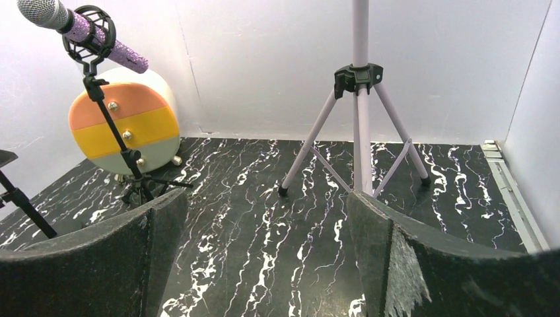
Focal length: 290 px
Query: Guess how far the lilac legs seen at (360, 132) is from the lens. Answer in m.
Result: Its depth is about 0.365 m.
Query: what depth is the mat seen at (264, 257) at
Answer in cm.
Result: I'd say 49.8 cm.
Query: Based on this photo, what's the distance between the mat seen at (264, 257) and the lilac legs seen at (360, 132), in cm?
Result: I get 27.7 cm.
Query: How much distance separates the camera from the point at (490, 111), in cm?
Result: It's roughly 63.3 cm from the lens.
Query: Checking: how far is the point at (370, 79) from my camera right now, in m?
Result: 0.352 m or so.
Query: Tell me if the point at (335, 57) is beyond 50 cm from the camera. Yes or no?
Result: Yes.
